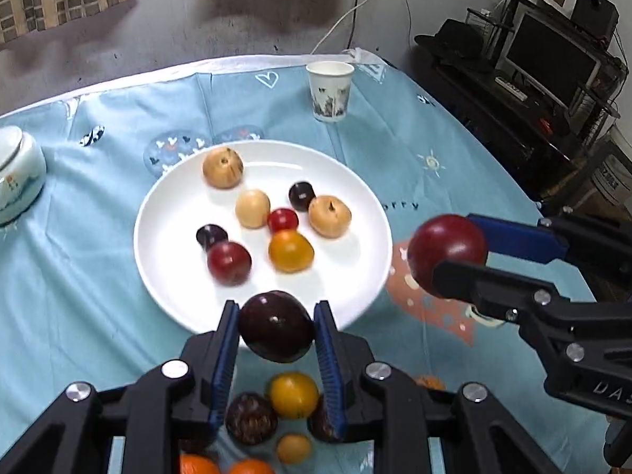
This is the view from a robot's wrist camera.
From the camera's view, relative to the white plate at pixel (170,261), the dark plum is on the right.
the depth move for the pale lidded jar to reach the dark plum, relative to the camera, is closer
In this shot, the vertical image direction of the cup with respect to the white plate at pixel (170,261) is up.
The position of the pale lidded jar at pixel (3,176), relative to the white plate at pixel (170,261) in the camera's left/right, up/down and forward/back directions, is 22 centimetres left, 9 centimetres up and 2 centimetres back.
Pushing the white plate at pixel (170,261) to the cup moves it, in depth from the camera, farther
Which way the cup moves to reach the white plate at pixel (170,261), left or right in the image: left.
